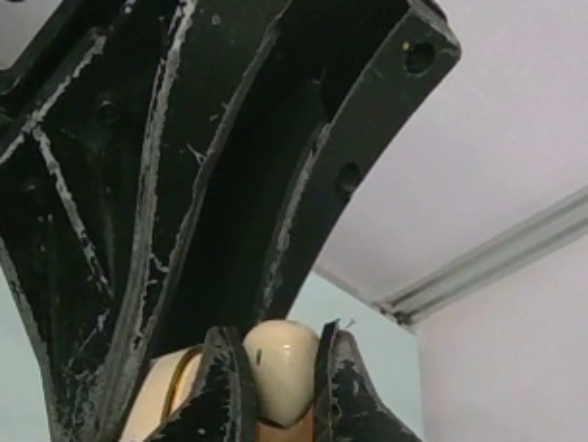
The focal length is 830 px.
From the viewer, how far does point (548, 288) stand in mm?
849

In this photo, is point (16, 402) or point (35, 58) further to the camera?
point (16, 402)

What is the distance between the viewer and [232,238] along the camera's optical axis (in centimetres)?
18.2

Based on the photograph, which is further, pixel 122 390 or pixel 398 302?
pixel 398 302

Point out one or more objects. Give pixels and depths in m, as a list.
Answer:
- pale cream earbud (280, 369): 0.121 m

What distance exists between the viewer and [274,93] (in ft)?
0.61

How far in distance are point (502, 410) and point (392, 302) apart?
0.21 metres

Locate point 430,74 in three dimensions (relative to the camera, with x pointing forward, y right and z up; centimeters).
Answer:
(19.4, 3.2, 3.4)

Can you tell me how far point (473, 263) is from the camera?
923 millimetres

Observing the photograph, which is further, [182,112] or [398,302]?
[398,302]

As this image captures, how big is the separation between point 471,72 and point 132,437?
64.6 centimetres

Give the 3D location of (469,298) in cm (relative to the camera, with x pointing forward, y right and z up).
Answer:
(92.4, 19.5, -8.7)

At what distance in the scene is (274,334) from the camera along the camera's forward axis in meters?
0.13

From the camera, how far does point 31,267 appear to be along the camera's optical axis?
189 millimetres

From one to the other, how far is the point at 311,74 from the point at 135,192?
4.8cm

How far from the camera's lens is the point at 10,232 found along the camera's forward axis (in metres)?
0.19

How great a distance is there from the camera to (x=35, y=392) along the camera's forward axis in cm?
55.9

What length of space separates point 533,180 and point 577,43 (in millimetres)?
165
